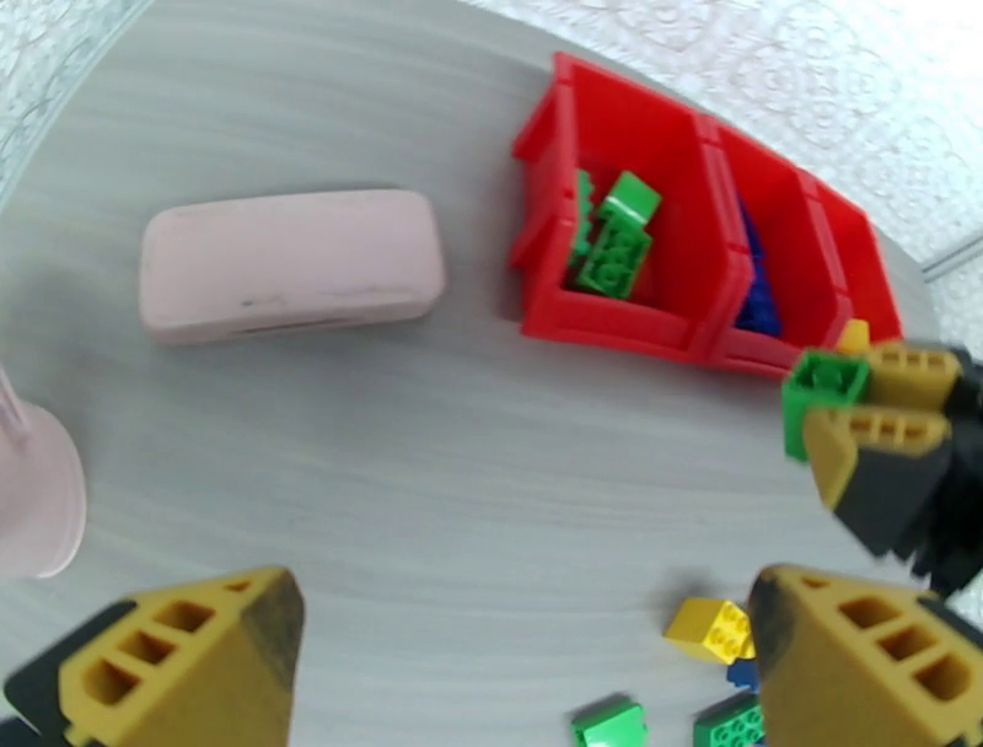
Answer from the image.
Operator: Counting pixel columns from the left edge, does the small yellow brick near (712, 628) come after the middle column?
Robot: yes
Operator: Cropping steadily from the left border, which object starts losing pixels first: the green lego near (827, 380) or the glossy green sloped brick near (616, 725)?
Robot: the glossy green sloped brick
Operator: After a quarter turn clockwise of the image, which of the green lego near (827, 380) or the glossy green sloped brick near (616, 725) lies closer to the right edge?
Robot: the green lego
